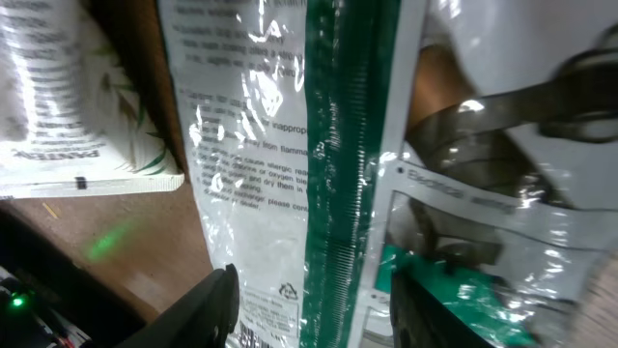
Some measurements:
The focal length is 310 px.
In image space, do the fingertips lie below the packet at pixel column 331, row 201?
yes

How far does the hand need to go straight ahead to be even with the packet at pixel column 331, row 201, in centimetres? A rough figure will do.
roughly 2 centimetres

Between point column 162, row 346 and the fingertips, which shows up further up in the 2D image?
the fingertips

